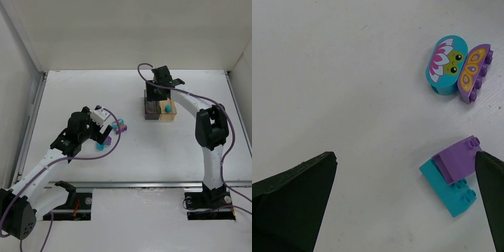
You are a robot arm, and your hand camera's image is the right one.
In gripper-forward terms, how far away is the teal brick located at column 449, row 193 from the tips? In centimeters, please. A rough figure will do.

2

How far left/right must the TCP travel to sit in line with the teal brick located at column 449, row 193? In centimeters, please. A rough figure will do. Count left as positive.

-4

